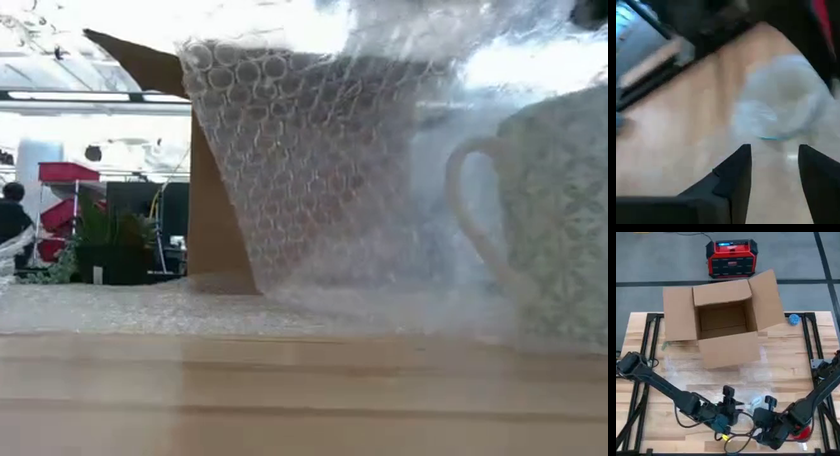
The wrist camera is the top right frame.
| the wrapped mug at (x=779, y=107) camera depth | 33.4 cm |
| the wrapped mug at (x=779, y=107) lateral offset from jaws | right by 2.3 cm |
